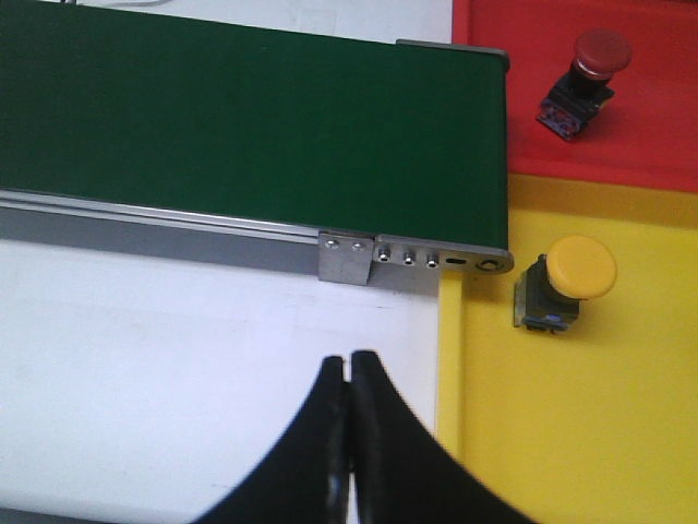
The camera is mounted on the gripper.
(1) In image coordinates where y increases downward, which object has the smaller y value: the yellow button at (582, 270) or the red button at (602, 49)?
Solution: The red button.
(2) To spot the yellow tray at (575, 423) near the beginning of an edge-to-edge sweep of the photo, should the sweep begin at the left or right edge?
Solution: Right.
